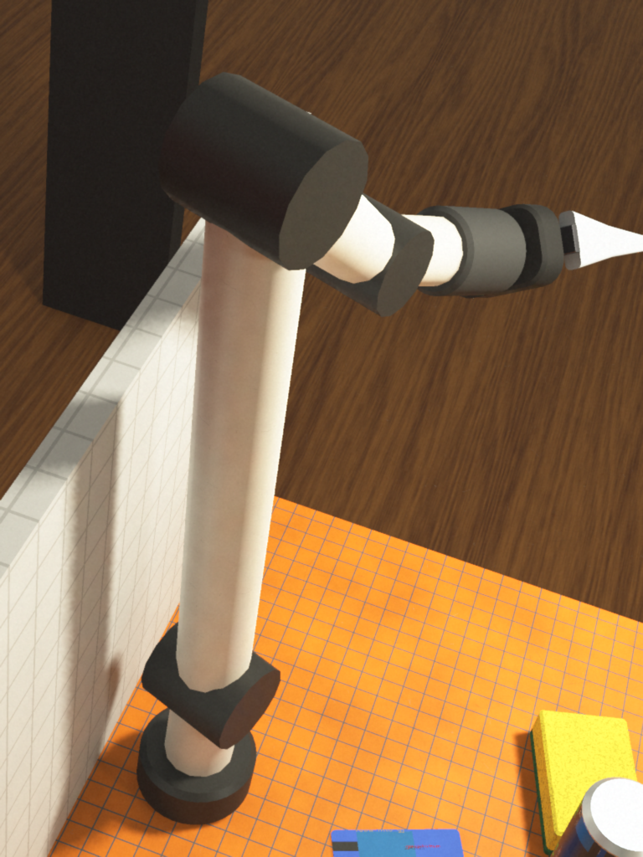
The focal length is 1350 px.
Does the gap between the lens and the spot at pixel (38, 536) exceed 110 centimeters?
no

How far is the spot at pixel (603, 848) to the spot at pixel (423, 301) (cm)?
181

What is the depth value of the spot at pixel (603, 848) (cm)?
75

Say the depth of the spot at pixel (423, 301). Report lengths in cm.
250

